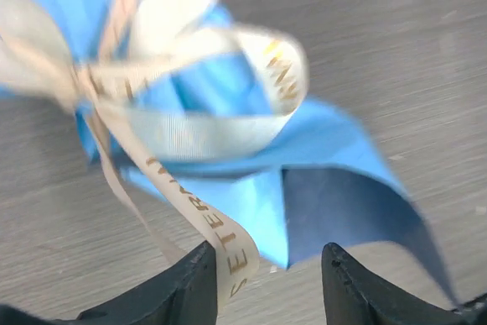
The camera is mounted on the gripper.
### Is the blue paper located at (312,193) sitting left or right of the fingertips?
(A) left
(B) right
B

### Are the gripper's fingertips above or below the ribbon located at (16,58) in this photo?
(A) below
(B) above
A

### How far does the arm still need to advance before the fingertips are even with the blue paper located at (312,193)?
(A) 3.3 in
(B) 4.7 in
B

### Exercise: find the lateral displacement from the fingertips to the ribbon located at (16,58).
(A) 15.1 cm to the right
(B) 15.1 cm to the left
B

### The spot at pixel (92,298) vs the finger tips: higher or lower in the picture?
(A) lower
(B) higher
A

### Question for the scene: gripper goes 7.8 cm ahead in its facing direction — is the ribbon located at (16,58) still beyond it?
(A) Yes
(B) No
A

